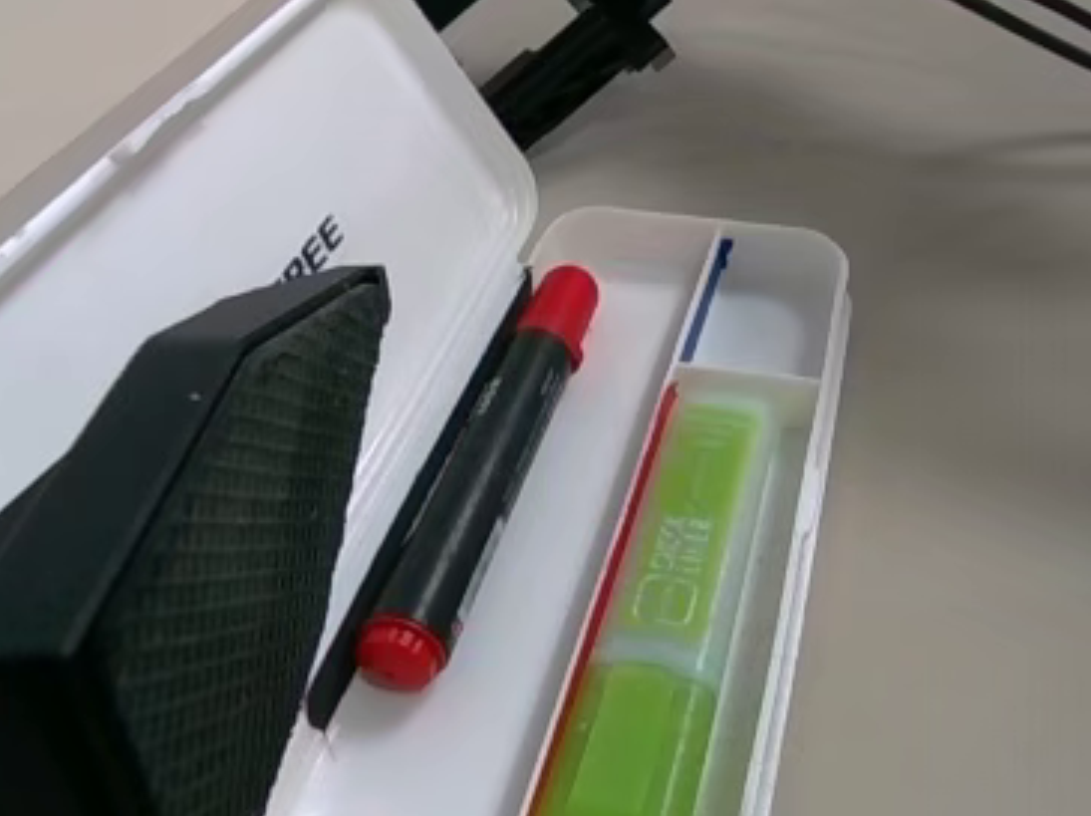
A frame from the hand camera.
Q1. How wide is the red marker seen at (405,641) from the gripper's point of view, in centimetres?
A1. My estimate is 1.7 centimetres.

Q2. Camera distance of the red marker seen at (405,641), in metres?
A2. About 0.221 metres from the camera.

